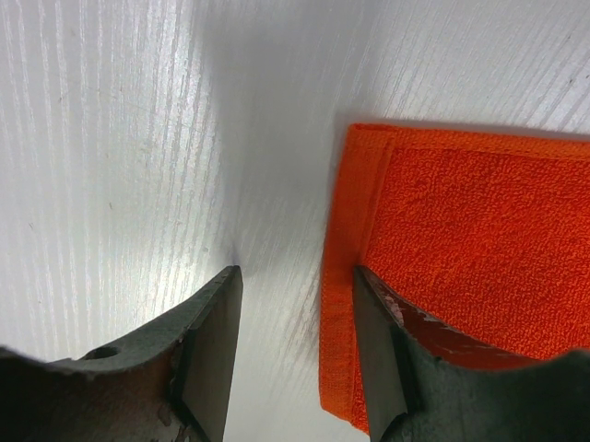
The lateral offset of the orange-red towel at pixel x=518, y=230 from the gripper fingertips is 7.5 centimetres right.
